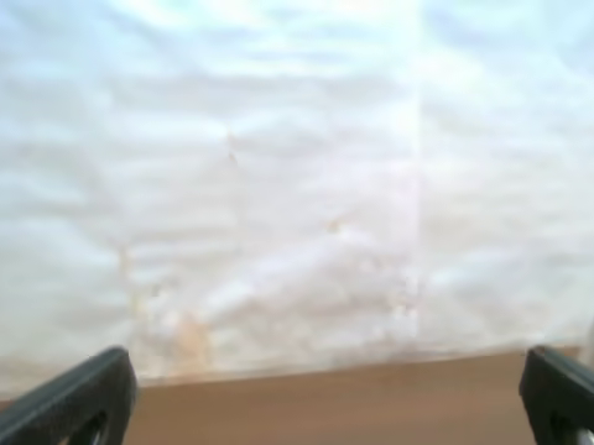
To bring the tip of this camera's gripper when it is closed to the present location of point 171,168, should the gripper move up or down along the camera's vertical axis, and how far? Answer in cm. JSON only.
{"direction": "up", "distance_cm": 11.8}

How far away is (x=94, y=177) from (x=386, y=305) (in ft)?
1.685

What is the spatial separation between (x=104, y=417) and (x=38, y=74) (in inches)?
25.20

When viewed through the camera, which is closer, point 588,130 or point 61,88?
point 61,88

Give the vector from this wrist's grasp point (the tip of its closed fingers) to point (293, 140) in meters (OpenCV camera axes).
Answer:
(-0.009, -0.166, 0.541)

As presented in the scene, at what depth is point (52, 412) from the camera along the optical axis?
76 millimetres

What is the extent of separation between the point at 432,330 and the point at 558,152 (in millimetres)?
388

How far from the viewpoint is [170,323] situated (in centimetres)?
66.9

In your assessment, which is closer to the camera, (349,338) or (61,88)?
(61,88)

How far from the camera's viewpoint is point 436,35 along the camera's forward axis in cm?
62.6

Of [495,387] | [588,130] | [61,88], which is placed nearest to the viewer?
[61,88]

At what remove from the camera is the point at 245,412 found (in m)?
0.607

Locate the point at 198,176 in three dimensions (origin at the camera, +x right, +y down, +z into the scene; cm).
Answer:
(-15.1, -7.2, 63.1)

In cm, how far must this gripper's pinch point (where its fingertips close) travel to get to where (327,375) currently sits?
63.4

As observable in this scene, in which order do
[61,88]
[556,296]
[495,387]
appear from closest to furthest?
[61,88] → [495,387] → [556,296]

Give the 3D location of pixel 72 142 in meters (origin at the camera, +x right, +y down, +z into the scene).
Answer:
(-0.328, -0.117, 0.603)

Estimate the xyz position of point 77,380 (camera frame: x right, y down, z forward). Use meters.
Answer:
(-0.044, 0.032, 0.083)

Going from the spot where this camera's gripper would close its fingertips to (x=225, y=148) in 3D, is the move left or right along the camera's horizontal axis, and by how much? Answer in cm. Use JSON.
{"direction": "left", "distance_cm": 11.4}

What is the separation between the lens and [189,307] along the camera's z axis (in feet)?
2.190

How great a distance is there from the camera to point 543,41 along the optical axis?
25.35 inches

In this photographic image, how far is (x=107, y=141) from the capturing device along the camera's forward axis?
608mm

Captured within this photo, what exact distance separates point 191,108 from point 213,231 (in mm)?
192

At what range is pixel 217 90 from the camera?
0.611 meters

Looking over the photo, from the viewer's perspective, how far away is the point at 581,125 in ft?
2.220

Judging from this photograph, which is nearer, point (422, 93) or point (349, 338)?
point (422, 93)

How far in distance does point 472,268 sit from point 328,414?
35.2 cm

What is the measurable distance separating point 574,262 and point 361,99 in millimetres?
502
